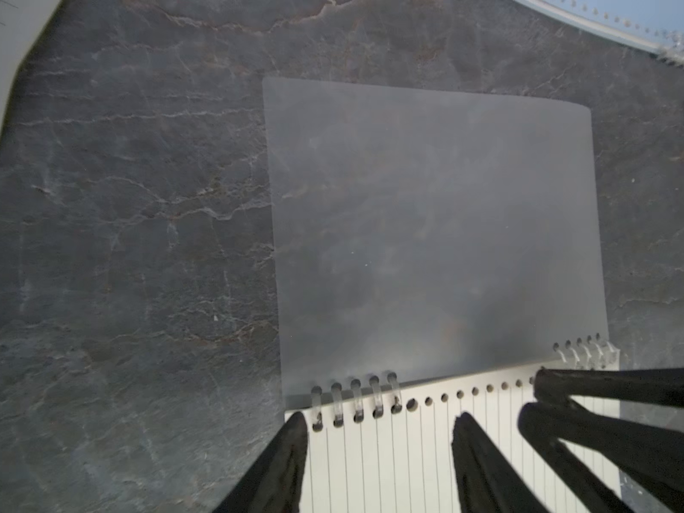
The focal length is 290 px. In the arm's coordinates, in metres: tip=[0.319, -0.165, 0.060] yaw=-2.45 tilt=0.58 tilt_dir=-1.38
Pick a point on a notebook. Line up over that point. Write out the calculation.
Notebook: pixel (665, 27)
Going straight down, the gripper lands at: (351, 367)
Error right in the image ≈ 0.234 m
Error up in the image ≈ 0.213 m
Image right, in the arm's axes = (cos(yaw), sin(yaw)) = (cos(-2.45), sin(-2.45)) = (-0.770, -0.638)
Image up, in the arm's axes = (-sin(yaw), cos(yaw)) = (0.638, -0.770)
Move = error right × image right + error up × image up = 0.234 × (-0.770, -0.638) + 0.213 × (0.638, -0.770) = (-0.044, -0.313) m
Goal = tip + move = (0.319, -0.165) + (-0.044, -0.313) = (0.275, -0.478) m
Length of the move = √((-0.044)² + (-0.313)²) = 0.316 m
Already lined up (within 0.02 m)? 0.316 ≥ 0.02, so no
